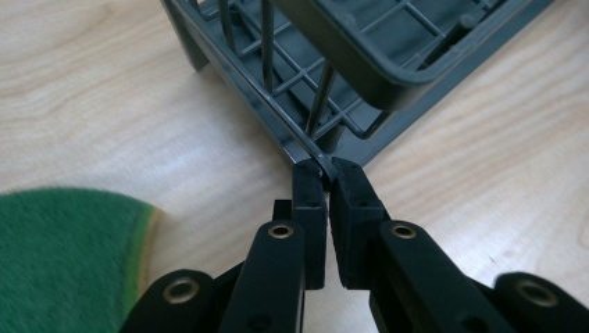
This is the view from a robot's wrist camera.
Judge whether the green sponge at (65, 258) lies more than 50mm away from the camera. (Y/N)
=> Y
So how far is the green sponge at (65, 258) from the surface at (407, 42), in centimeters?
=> Approximately 18.2cm
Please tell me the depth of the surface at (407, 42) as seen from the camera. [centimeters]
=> Approximately 16.5cm
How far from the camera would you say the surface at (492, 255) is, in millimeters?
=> Approximately 141mm
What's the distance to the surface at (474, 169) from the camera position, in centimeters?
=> Approximately 15.2cm
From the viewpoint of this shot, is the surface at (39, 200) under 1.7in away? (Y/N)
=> N
